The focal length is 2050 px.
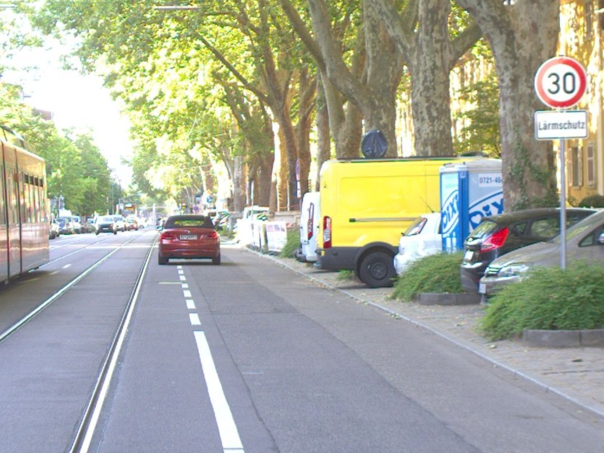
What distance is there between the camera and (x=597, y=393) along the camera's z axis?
1764 centimetres

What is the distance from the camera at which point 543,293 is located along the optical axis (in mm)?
23190

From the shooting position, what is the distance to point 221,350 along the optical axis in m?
22.0

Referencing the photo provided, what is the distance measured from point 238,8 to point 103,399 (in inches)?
2459

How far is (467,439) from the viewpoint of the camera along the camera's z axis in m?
14.0

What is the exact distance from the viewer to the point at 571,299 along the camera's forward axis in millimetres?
22443

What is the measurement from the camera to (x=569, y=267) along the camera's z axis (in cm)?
2435

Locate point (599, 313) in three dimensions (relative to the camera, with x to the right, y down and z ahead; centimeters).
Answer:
(321, 93, 2228)

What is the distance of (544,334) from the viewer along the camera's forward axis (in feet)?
73.4

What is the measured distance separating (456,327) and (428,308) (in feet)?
14.7

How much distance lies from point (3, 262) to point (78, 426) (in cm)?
2049

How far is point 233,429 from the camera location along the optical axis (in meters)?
14.0

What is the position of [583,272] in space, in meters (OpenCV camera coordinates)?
(3.15, 0.52, 23.05)

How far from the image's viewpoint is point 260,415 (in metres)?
15.2

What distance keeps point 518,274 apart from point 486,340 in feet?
8.50

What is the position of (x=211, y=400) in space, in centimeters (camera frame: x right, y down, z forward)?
(-72, 137, 1624)
